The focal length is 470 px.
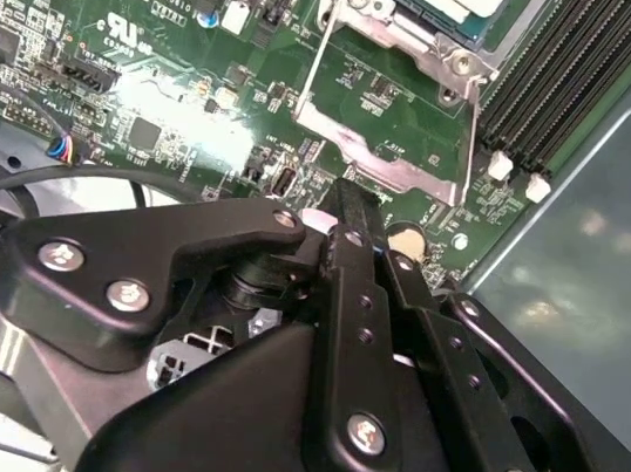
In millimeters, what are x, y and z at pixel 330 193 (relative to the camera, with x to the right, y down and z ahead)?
(5, -15, 163)

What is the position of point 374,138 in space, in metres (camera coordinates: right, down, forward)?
(0.025, -0.041, 0.195)

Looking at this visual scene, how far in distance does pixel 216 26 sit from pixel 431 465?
0.161 meters

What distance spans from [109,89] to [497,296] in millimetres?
186

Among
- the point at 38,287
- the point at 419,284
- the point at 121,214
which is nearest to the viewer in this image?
the point at 38,287

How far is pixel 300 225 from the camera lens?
0.396ft

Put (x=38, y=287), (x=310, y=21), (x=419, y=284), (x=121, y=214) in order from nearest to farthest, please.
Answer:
(x=38, y=287)
(x=121, y=214)
(x=419, y=284)
(x=310, y=21)

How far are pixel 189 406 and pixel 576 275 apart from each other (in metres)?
0.162

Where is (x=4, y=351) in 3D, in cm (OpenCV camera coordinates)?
(-4.7, 1.7, 6.9)

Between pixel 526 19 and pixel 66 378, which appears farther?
pixel 526 19

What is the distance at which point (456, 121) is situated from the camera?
192 mm

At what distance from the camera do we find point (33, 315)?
0.065 meters

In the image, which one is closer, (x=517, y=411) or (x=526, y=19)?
(x=517, y=411)

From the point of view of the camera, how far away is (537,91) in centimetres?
18.3

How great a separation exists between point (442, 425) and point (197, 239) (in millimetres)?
56

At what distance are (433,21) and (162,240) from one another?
0.136m

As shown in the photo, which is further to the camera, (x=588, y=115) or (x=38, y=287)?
(x=588, y=115)

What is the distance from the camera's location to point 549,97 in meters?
0.187

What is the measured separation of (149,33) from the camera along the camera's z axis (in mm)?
172

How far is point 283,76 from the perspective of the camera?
0.182 m

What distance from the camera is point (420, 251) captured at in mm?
216

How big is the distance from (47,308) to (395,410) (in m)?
0.052

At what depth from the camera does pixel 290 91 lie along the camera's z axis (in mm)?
184
